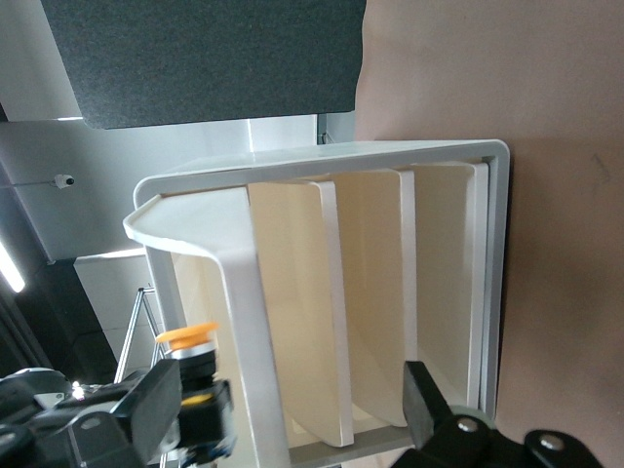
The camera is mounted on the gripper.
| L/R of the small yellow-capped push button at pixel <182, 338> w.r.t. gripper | Left |
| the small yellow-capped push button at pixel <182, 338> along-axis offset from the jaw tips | 12 centimetres |
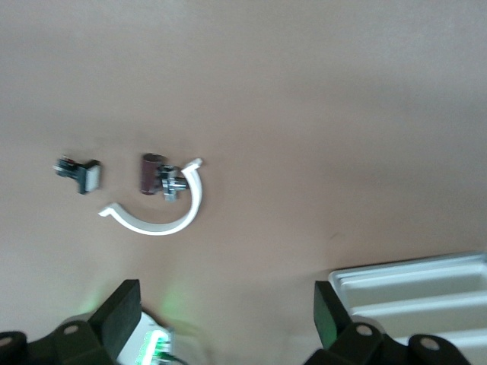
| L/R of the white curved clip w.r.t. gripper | Left |
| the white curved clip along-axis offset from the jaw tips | 34 centimetres |
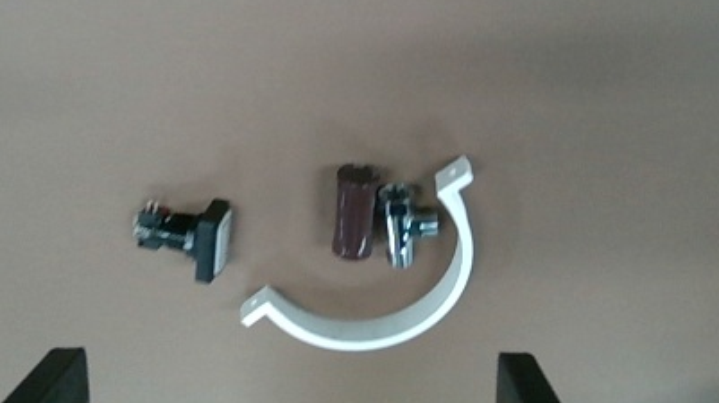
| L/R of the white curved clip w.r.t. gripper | Right |
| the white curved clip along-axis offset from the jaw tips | 34 centimetres |
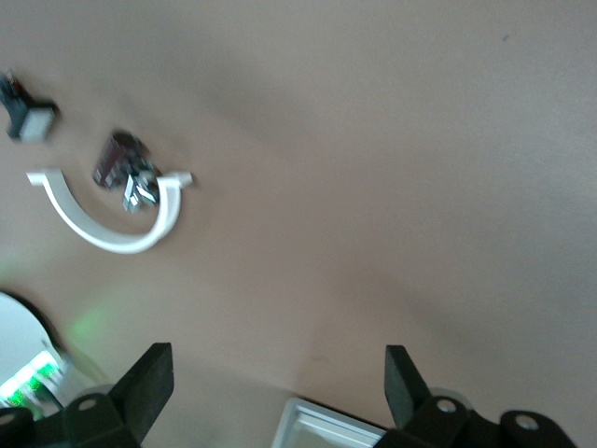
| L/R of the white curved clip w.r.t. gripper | Left |
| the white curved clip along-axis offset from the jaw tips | 27 centimetres |
